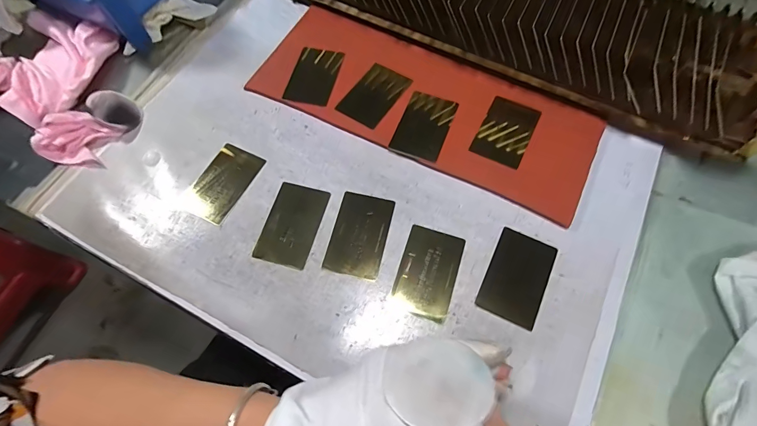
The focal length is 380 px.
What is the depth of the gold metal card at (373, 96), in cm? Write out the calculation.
Edge pixels: (393, 70), (353, 119)
Physical span ≈ 7.2 cm
Apparent span = sqrt((393 - 353)^2 + (119 - 70)^2) = 63 px
Depth = focal length * physical span / apparent span = 380 * 7.2 / 63 = 43.4 cm
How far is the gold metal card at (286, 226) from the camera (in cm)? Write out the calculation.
Edge pixels: (304, 186), (276, 263)
Physical span ≈ 8.1 cm
Apparent span = sqrt((304 - 276)^2 + (263 - 186)^2) = 82 px
Depth = focal length * physical span / apparent span = 380 * 8.1 / 82 = 37.5 cm
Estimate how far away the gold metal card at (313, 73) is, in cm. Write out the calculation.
Edge pixels: (323, 49), (303, 103)
Physical span ≈ 6.6 cm
Apparent span = sqrt((323 - 303)^2 + (103 - 49)^2) = 58 px
Depth = focal length * physical span / apparent span = 380 * 6.6 / 58 = 43.2 cm
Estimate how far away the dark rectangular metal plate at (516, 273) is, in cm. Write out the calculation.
Edge pixels: (533, 238), (502, 318)
Physical span ≈ 7.8 cm
Apparent span = sqrt((533 - 502)^2 + (318 - 238)^2) = 86 px
Depth = focal length * physical span / apparent span = 380 * 7.8 / 86 = 34.5 cm
